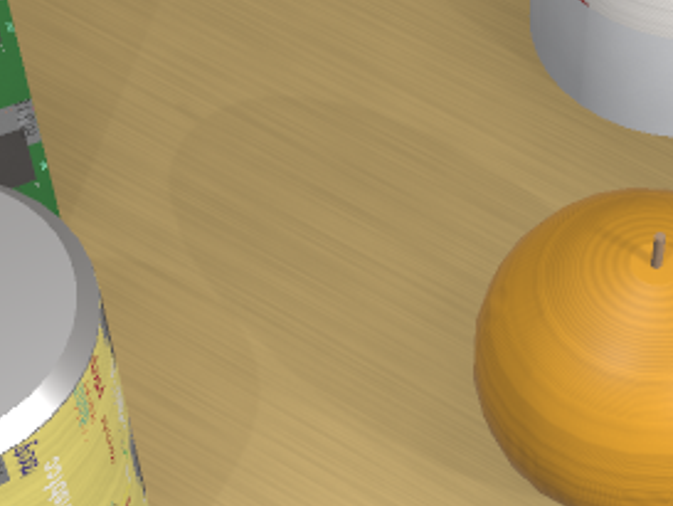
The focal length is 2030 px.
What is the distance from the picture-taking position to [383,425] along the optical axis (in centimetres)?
51.5

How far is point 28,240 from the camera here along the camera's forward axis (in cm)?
41.6

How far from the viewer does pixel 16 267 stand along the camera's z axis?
16.21 inches

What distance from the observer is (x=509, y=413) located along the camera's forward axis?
1.513ft

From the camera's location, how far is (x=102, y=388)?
415mm

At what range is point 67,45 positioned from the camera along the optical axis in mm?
596
